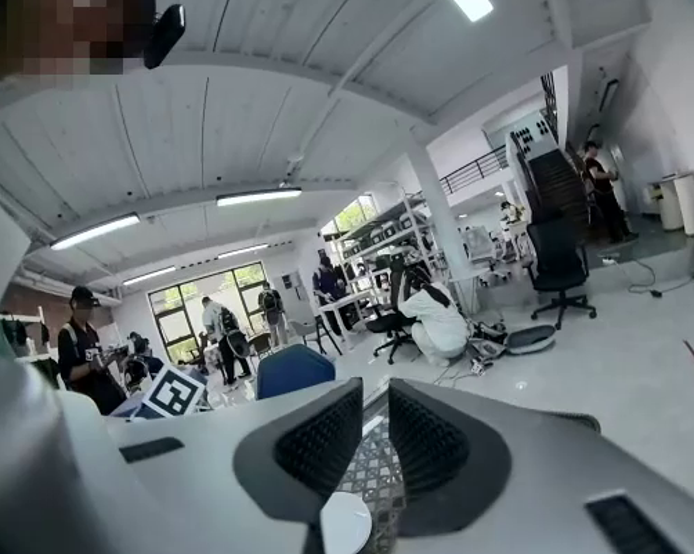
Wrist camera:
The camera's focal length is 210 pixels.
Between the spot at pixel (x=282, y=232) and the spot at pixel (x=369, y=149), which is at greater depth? the spot at pixel (x=282, y=232)
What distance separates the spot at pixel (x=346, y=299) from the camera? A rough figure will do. 12ft
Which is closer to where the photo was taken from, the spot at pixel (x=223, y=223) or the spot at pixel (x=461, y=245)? the spot at pixel (x=461, y=245)
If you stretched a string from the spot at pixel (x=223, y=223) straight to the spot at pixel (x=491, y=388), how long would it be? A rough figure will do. 15ft
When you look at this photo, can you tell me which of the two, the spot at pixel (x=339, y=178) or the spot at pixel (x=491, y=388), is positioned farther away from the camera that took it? the spot at pixel (x=339, y=178)
